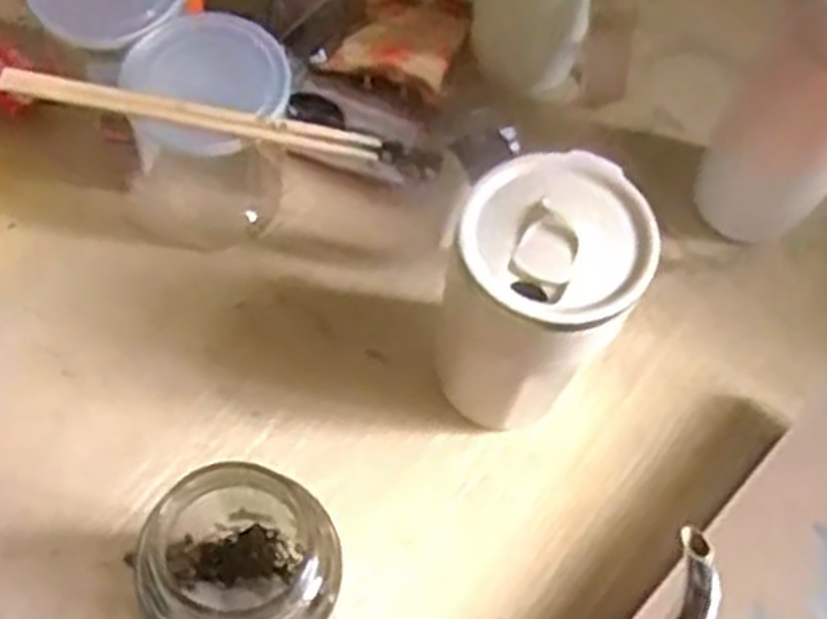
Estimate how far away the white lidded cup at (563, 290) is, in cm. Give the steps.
Edges: (526, 153), (526, 426)
True span ≈ 13.5 cm
Span in the image = 426 - 153 = 273 px
Focal length ≈ 1080 px
Distance = focal length · true span / span in the image = 1080 · 13.5 / 273 = 53.4 cm
